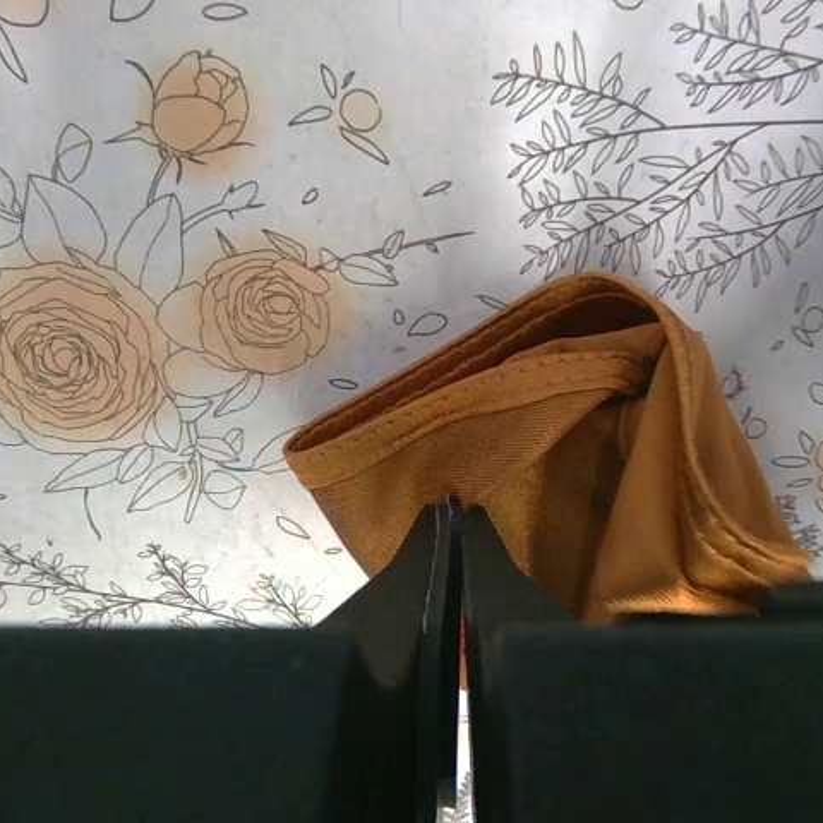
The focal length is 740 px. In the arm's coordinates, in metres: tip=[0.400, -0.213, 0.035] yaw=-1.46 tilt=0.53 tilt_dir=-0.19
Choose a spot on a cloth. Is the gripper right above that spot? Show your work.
Cloth: at (558, 420)
Spot straight below the gripper: (442, 465)
Error right in the picture ≈ 0.019 m
Error up in the picture ≈ 0.020 m
Picture right, in the arm's axes = (cos(yaw), sin(yaw)) = (cos(-1.46), sin(-1.46)) = (0.111, -0.994)
Picture up, in the arm's axes = (-sin(yaw), cos(yaw)) = (0.994, 0.111)
Move = error right · picture right + error up · picture up = 0.019 · (0.111, -0.994) + 0.020 · (0.994, 0.111) = (0.022, -0.017) m
Goal = tip + move = (0.400, -0.213) + (0.022, -0.017) = (0.422, -0.230) m
Distance to move = √(0.022² + (-0.017)²) = 0.028 m
Lined up (within 0.02 m)? 0.028 ≥ 0.02, so no
